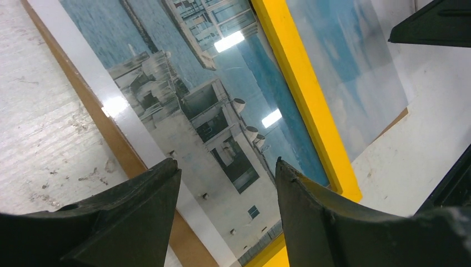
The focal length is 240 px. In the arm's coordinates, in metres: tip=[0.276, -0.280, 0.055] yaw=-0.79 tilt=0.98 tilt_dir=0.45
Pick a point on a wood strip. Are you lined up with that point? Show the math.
Wood strip: pixel (190, 250)
Spot straight below the gripper: (205, 159)
Offset right in the image ~ -0.011 m
Offset up in the image ~ -0.069 m
Image right, in the arm's axes = (cos(yaw), sin(yaw)) = (cos(-0.79), sin(-0.79)) = (0.704, -0.710)
Image up, in the arm's axes = (-sin(yaw), cos(yaw)) = (0.710, 0.704)
Move = offset right * image right + offset up * image up = -0.011 * (0.704, -0.710) + (-0.069) * (0.710, 0.704) = (-0.057, -0.041) m
New position = tip + move = (0.276, -0.280) + (-0.057, -0.041) = (0.219, -0.321) m
Distance to move = sqrt((-0.057)**2 + (-0.041)**2) = 0.070 m
Lined up (within 0.02 m)? 0.070 >= 0.02, so no
